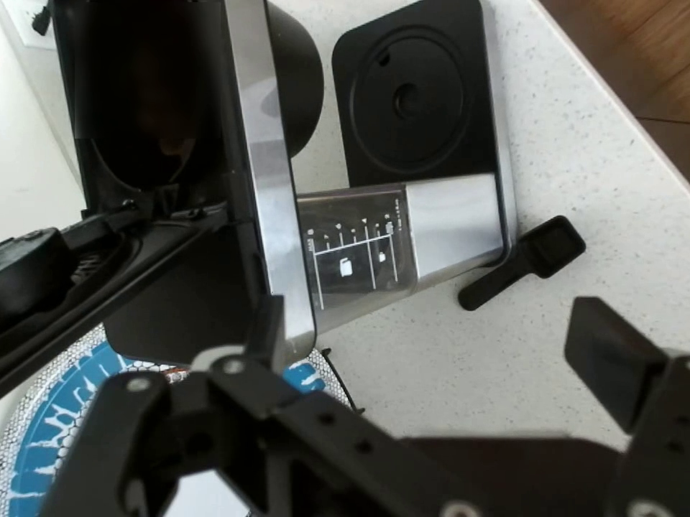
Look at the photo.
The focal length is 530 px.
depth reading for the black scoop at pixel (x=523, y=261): 499mm.
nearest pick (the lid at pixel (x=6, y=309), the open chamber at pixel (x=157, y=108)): The lid.
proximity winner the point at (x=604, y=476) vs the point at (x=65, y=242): The point at (x=604, y=476).
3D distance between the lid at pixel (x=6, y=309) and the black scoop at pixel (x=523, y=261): 420mm.
